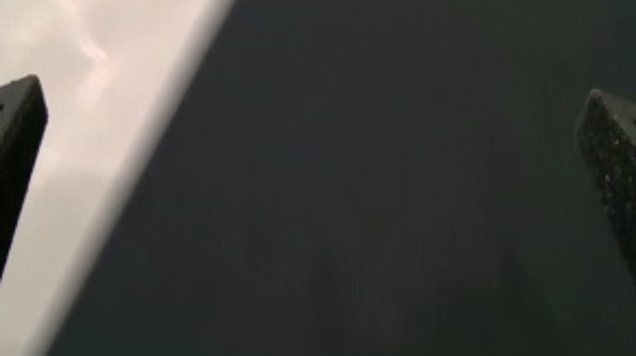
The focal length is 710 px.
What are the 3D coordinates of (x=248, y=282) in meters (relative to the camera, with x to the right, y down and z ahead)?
(-0.041, 0.060, 0.412)

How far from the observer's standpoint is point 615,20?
0.482m

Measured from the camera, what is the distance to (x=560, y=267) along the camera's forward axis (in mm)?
395

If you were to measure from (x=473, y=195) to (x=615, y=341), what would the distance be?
0.346ft

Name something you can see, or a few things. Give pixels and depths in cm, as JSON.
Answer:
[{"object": "black tabletop", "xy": [473, 173], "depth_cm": 43.2}]

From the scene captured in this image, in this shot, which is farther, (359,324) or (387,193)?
(387,193)

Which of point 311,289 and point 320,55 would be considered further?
point 320,55

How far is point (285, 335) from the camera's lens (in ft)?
1.287

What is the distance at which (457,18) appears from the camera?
0.502 meters

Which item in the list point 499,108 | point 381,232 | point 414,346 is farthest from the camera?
point 499,108

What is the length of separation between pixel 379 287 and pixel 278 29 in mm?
217

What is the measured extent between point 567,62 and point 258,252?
0.233 m

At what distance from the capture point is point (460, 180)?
1.414 ft

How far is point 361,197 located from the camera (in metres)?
0.433

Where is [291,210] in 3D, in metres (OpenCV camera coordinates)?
(-0.017, 0.019, 0.434)

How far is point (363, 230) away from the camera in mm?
421

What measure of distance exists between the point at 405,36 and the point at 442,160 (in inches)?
4.24

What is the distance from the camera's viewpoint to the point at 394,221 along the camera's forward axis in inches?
16.57
